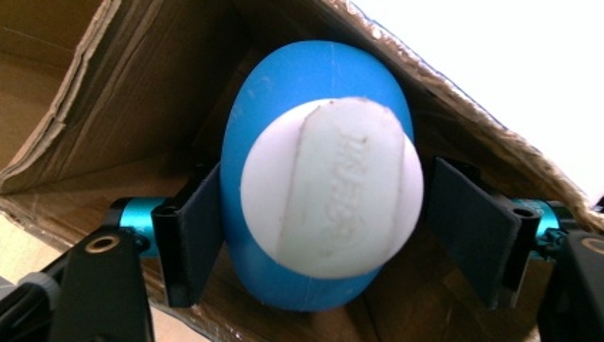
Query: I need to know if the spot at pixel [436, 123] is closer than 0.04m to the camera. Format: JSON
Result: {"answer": false}
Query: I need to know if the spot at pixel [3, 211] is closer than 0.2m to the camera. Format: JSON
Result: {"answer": true}
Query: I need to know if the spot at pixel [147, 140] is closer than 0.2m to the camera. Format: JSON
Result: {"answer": true}
